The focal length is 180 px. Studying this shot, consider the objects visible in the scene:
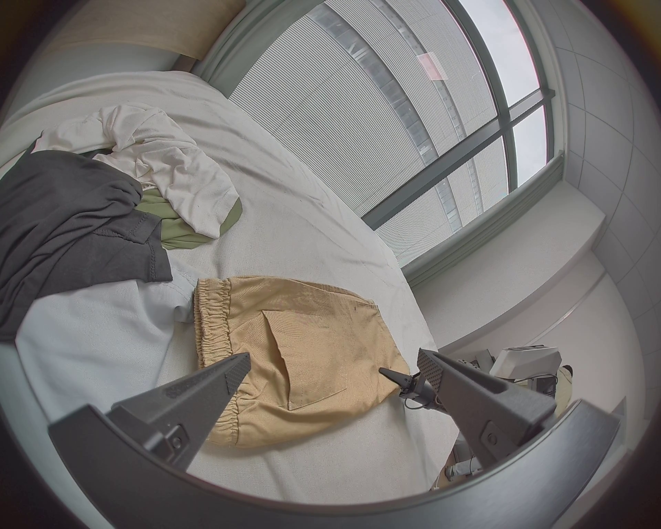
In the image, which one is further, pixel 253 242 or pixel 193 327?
pixel 253 242

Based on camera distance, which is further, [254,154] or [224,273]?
[254,154]

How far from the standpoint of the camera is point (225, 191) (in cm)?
26.0

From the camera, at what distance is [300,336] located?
0.223 m

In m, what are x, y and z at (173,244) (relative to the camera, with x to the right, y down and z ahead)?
(-0.193, -0.025, 0.176)

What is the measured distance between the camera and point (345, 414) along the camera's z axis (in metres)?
0.190

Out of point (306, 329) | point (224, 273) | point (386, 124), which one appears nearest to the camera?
point (224, 273)

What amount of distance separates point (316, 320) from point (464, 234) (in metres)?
1.891

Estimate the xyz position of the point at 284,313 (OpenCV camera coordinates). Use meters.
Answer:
(-0.060, 0.065, 0.231)

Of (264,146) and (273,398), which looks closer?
(273,398)

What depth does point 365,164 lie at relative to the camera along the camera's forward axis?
1.149 m

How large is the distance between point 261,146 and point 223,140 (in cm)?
21.9

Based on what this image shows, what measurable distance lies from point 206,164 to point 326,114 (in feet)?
3.240

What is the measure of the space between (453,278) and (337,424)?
2068 millimetres

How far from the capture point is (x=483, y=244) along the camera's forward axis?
1.618m

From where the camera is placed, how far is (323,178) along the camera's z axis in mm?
1168

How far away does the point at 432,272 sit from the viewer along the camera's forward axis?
71.20 inches

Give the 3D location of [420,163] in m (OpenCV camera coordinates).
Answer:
(0.711, -0.795, 1.197)

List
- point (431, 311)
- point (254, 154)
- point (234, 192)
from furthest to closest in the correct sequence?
point (431, 311) → point (254, 154) → point (234, 192)

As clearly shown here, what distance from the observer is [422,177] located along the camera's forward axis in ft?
4.011

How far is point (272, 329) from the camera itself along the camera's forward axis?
0.640 feet

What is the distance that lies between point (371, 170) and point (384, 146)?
0.643 feet

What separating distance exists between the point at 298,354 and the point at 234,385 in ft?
0.435
